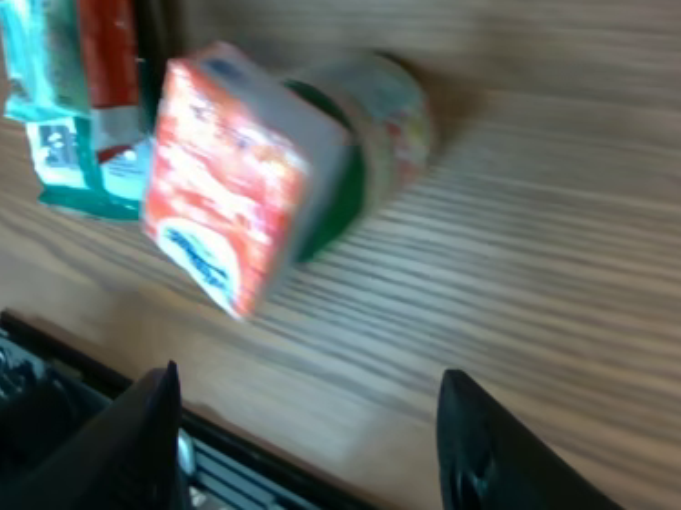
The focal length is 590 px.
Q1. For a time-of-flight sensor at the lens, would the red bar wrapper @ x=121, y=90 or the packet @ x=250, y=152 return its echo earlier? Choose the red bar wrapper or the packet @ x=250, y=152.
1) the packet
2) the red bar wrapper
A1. 1

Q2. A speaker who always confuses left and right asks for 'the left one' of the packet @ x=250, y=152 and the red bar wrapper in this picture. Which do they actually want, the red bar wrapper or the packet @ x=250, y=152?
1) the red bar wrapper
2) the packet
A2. 2

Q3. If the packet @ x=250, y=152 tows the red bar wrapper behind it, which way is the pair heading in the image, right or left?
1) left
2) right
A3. 2

